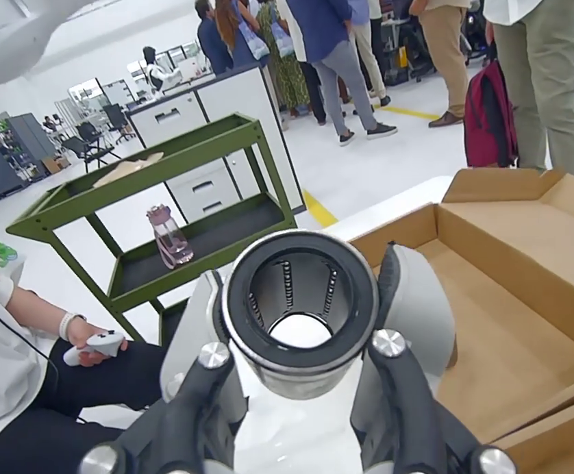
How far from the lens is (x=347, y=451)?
12.25 inches

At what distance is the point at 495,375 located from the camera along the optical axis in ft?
1.019

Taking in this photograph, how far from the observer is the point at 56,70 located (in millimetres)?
5695

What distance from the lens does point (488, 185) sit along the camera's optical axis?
0.500 metres

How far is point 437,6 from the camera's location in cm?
214.2

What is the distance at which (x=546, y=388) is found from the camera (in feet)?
0.917

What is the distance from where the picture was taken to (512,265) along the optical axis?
0.370 metres

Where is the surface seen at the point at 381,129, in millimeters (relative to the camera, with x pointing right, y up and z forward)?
(820, 958, 2967)

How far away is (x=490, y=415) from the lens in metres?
0.281

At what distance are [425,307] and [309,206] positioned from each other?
2254 mm

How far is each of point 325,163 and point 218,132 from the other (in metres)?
1.870

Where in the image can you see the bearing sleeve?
(296, 384)

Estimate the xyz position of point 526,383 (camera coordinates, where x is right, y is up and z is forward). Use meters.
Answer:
(0.237, -0.144, 0.292)

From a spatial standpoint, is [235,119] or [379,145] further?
[379,145]

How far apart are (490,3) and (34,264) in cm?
363.7

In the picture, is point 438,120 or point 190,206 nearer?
point 190,206

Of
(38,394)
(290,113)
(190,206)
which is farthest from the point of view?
(290,113)

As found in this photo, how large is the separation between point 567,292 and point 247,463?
38.6 centimetres
